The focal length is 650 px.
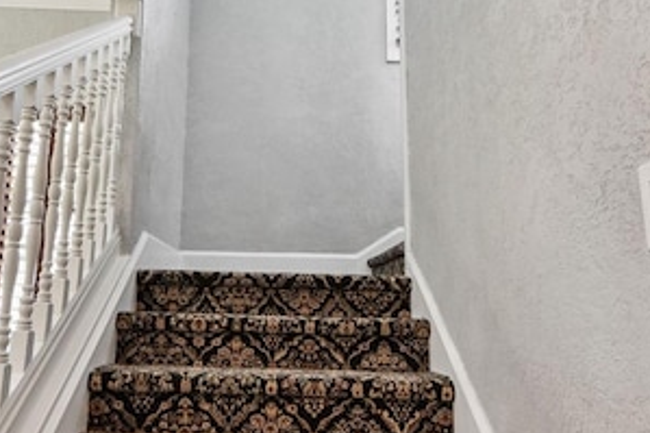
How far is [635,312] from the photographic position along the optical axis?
95 cm

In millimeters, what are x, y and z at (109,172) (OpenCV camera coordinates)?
(-703, -143, 2069)

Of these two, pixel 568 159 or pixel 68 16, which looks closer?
pixel 568 159

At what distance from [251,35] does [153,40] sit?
4.84 ft

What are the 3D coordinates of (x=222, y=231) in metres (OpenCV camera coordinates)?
(-0.59, 0.08, 3.69)

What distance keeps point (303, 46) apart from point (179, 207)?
49.1 inches

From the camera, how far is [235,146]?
3.76m

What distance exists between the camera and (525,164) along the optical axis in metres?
1.35

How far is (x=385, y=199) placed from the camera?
3845mm

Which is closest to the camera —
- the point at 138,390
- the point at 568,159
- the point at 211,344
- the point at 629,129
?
the point at 629,129

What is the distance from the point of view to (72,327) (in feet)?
5.51

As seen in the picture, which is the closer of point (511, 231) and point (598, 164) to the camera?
point (598, 164)

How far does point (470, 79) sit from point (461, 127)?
14 cm

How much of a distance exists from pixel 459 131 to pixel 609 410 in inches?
38.1

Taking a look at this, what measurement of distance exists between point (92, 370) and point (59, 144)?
61 centimetres

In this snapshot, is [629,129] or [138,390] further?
[138,390]

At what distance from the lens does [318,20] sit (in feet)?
13.0

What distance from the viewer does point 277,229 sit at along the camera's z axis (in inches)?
147

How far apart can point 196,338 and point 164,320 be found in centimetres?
12

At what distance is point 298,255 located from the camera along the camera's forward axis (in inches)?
146

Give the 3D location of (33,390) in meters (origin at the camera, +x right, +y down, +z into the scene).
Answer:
(-0.66, 0.39, 1.43)

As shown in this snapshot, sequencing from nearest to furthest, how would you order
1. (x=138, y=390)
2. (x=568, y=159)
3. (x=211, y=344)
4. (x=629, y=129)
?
(x=629, y=129) → (x=568, y=159) → (x=138, y=390) → (x=211, y=344)

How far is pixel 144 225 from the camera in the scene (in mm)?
2435
